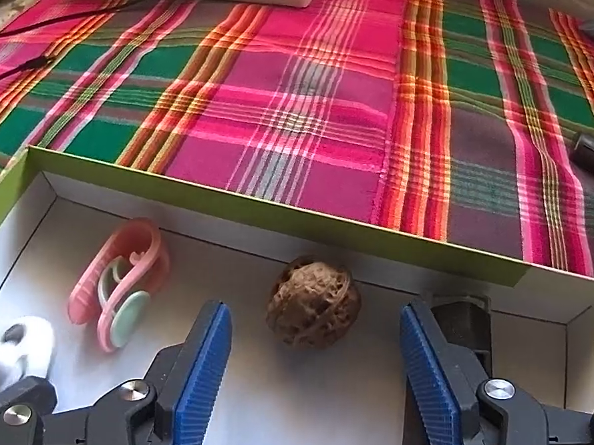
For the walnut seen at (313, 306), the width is 3 centimetres.
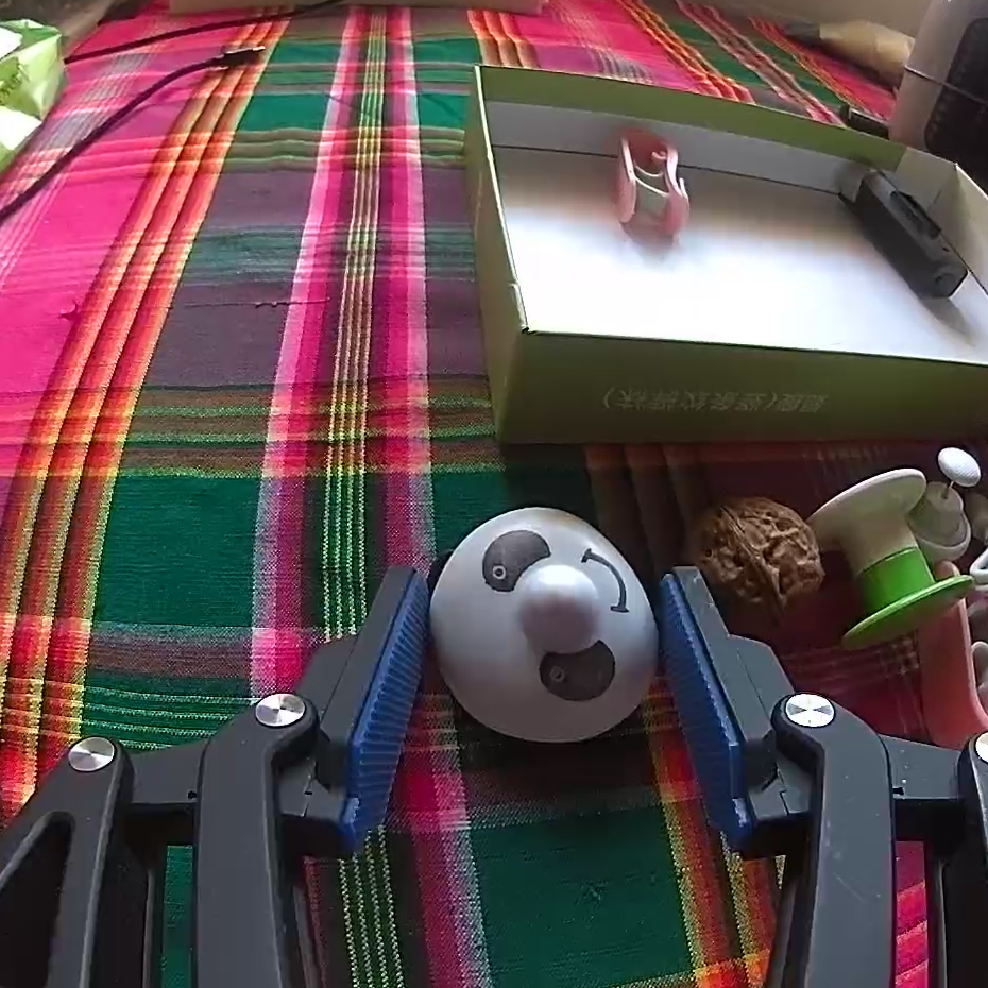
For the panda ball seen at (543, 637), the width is 4 centimetres.
